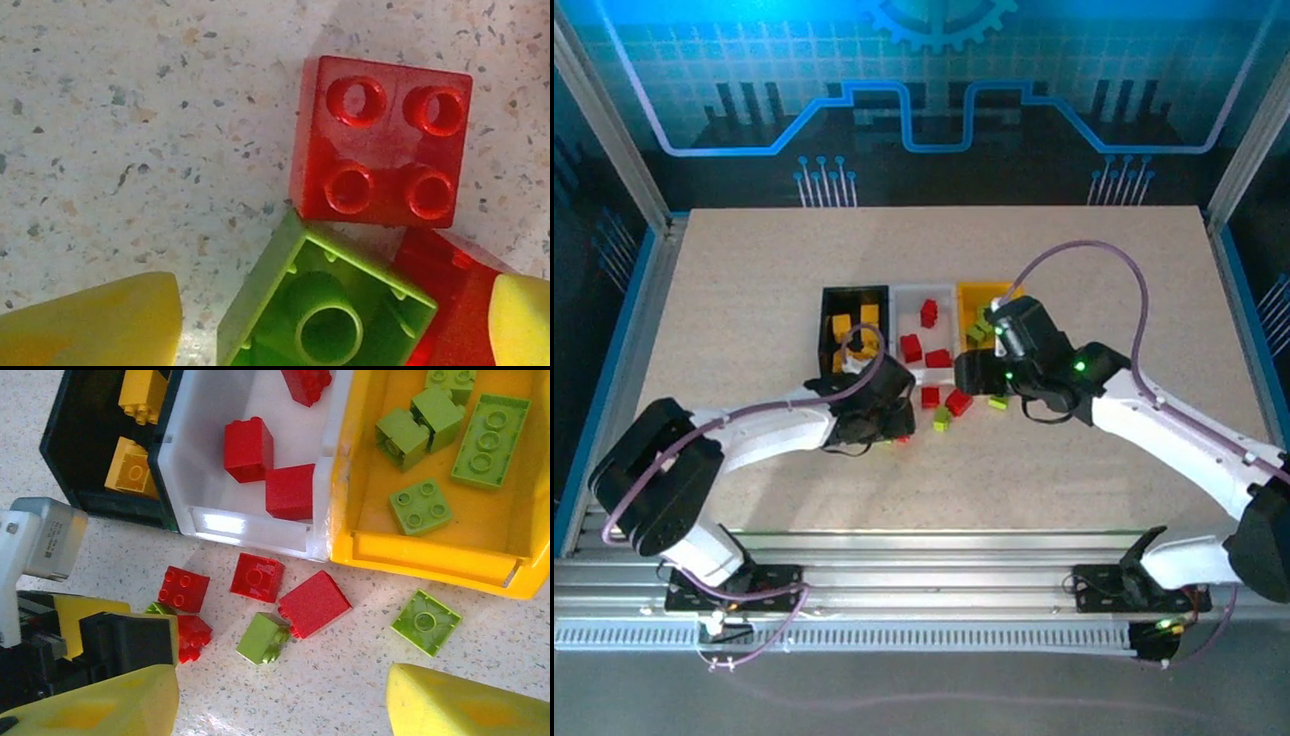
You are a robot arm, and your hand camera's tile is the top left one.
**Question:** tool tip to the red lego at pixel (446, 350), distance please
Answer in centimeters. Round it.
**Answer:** Distance is 3 centimeters.

